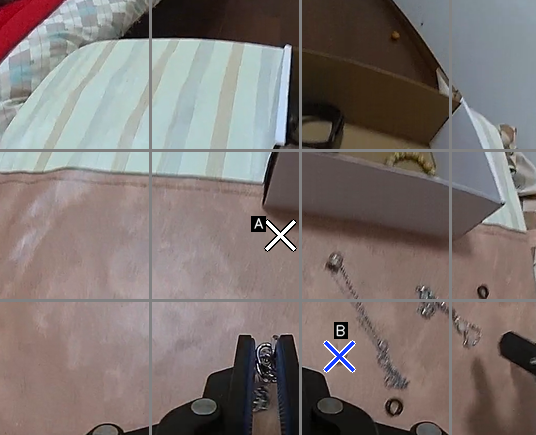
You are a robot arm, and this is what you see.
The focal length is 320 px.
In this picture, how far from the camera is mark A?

~232mm

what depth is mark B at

~194mm

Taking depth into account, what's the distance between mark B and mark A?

~95mm

